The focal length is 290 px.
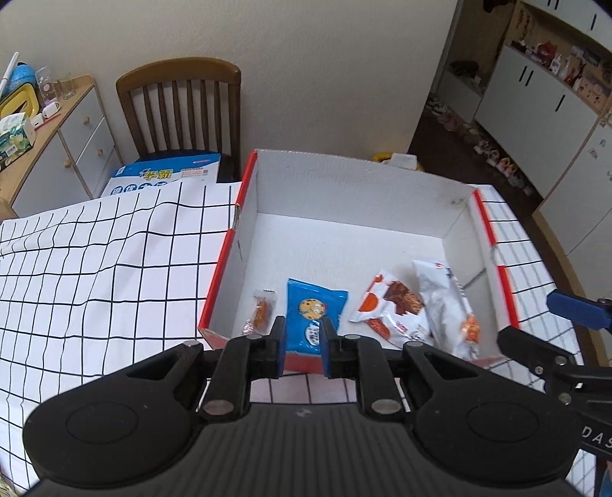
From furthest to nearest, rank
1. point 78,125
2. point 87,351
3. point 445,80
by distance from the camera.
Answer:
point 445,80, point 78,125, point 87,351

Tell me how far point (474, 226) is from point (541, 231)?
1960mm

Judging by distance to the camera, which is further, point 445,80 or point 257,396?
point 445,80

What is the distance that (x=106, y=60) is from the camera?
0.610 metres

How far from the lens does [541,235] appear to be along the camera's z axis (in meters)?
1.514

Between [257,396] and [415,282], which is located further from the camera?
[415,282]

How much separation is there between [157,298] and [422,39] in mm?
1154

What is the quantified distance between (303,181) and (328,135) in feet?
2.941

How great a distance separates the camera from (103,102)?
2.397ft

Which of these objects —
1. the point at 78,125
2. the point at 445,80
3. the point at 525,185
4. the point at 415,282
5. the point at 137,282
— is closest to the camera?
the point at 137,282

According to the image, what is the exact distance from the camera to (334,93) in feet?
3.126

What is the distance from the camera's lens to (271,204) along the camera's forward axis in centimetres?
36.9

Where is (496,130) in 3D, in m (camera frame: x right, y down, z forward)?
(1.591, -1.022, 1.781)

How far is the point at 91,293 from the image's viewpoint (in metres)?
0.288

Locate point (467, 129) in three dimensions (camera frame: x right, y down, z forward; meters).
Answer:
(1.425, -1.082, 2.007)

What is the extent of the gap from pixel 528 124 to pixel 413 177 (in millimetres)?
2084

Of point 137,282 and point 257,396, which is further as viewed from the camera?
point 137,282

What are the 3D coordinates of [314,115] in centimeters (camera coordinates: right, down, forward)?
(4.8, -54.5, 102.8)

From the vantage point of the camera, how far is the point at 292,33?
0.725 m

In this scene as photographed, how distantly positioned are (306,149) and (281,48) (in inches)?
18.41

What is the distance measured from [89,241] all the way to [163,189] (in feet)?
0.459

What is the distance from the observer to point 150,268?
326 millimetres

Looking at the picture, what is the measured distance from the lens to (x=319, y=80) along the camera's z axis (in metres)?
0.898
